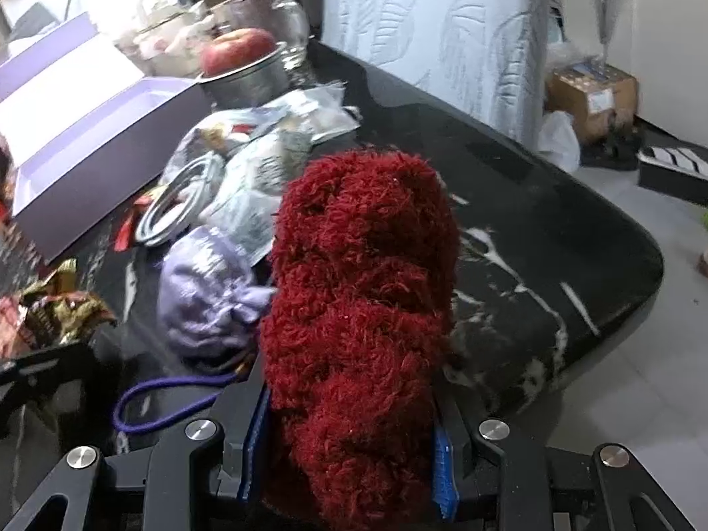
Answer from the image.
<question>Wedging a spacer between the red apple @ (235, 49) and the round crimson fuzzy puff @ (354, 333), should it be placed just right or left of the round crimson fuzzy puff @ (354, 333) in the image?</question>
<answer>left</answer>
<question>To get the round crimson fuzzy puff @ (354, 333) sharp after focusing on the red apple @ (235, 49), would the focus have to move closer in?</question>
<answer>yes</answer>
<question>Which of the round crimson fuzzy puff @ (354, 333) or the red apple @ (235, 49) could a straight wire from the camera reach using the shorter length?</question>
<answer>the round crimson fuzzy puff</answer>
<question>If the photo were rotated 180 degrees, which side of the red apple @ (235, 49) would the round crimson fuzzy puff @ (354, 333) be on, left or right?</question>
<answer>left</answer>
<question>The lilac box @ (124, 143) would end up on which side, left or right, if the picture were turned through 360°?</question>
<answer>left</answer>
